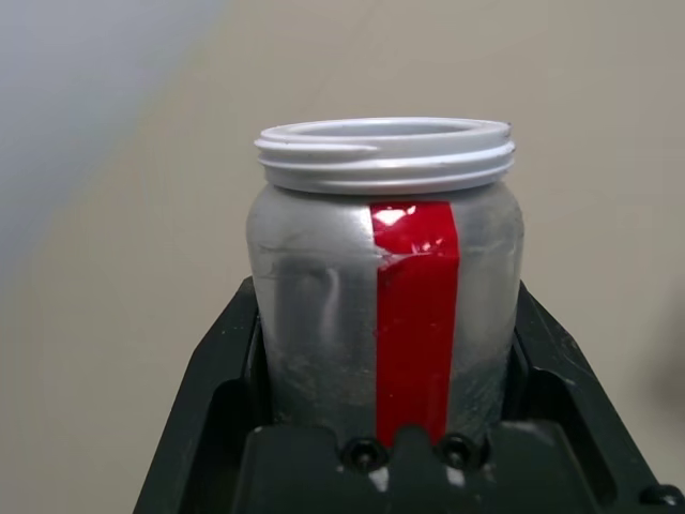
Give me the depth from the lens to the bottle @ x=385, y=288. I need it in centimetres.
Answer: About 6.6 cm
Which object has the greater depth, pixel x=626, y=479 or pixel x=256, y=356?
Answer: Pixel x=256, y=356
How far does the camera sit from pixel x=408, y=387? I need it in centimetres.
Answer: About 7.3 cm
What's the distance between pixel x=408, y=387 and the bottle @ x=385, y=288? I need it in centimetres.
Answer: About 1.9 cm
